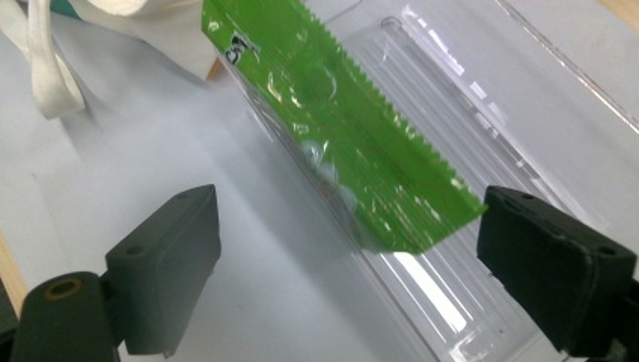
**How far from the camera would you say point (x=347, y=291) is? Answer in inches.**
roughly 8.8 in

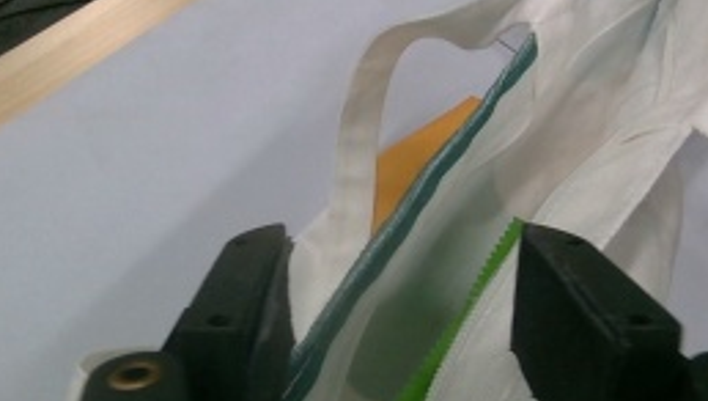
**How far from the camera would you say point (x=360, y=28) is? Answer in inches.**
roughly 16.3 in

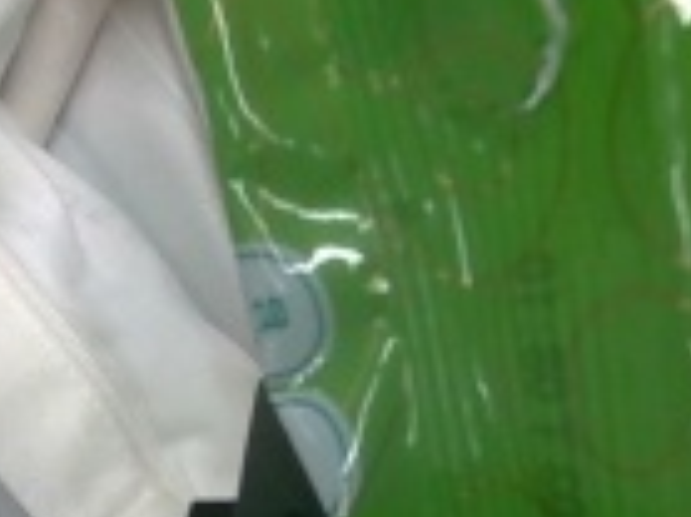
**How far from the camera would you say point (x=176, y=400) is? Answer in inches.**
roughly 9.1 in

